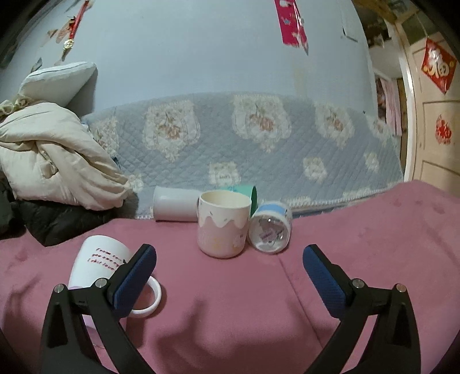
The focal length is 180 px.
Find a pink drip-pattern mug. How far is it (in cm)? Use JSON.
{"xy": [222, 223], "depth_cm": 24.3}
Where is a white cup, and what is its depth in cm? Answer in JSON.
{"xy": [175, 207], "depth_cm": 36.3}
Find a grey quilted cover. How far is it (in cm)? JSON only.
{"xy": [258, 144], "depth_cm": 51.4}
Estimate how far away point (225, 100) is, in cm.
50.3
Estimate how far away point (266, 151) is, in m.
0.515
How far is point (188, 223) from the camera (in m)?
0.374
